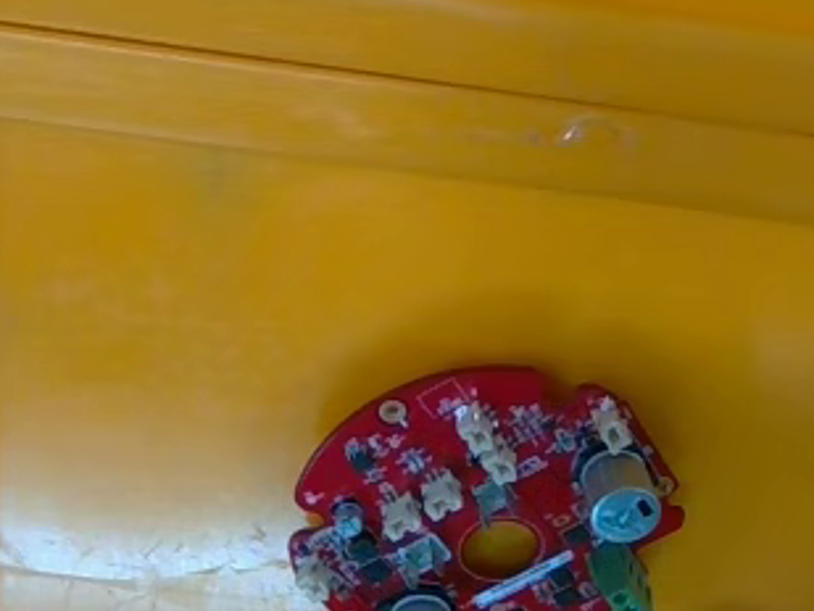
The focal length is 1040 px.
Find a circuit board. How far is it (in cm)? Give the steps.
Location: (401, 491)
Opposite edges: (295, 575), (657, 454)
Apparent size = √((657 - 295)² + (575 - 454)²) = 382 px
Real size ≈ 9.1 cm
Depth = focal length × real size / apparent size = 1040 × 9.1 / 382 = 24.8 cm
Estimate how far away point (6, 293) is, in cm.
24.1
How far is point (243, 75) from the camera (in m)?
0.161
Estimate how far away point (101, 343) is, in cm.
24.5
